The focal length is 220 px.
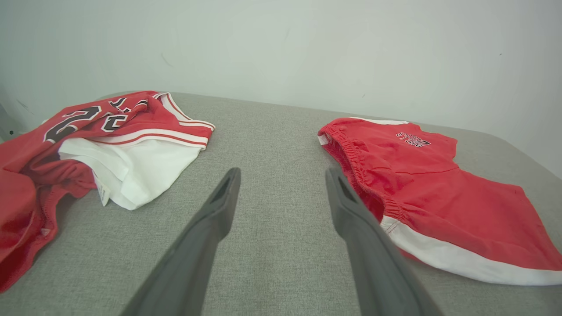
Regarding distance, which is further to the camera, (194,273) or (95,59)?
(95,59)

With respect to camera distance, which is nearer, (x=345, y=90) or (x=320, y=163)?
(x=320, y=163)

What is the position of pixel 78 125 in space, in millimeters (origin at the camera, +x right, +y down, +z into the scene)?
(-214, -28, 219)

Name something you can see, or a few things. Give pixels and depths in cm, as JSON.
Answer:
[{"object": "jersey", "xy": [110, 132], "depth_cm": 25.1}]

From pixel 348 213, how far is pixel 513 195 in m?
0.39

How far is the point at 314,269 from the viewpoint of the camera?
0.20 metres

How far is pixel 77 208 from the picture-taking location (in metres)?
0.20

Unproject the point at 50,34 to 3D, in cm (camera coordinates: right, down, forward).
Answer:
(-57.2, -29.4, 49.5)

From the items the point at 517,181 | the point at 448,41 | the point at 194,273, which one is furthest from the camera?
the point at 448,41

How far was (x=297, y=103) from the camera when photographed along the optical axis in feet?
2.14

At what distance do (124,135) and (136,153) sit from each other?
3.6cm

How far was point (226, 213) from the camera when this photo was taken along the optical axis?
8.0cm

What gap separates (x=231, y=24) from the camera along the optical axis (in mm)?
518

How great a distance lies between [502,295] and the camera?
0.21 metres

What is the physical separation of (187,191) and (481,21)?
0.82m

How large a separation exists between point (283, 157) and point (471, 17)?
0.66 m

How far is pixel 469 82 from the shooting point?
2.112 feet

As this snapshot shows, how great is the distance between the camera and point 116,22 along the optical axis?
1.627ft
